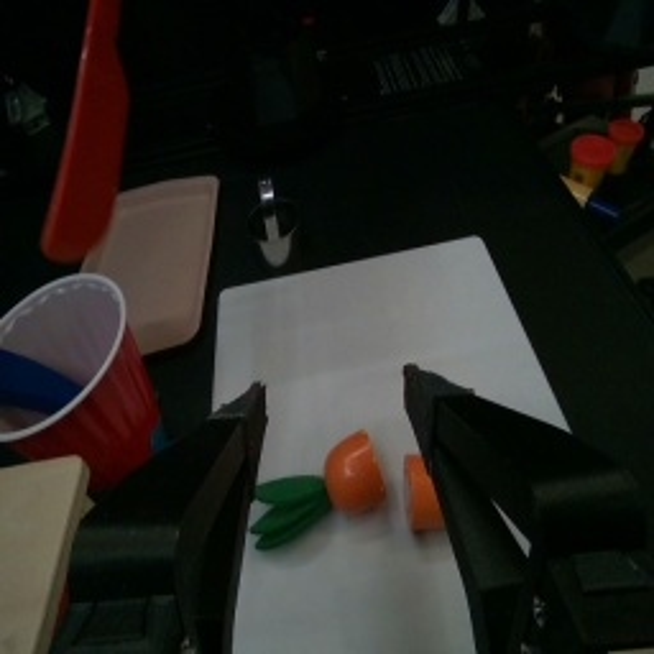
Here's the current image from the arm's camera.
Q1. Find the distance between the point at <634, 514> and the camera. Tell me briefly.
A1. Close to 7.2 cm.

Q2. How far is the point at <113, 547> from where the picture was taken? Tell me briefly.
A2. Roughly 6.9 cm.

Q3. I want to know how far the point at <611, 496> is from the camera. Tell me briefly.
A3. 7.2 cm from the camera.

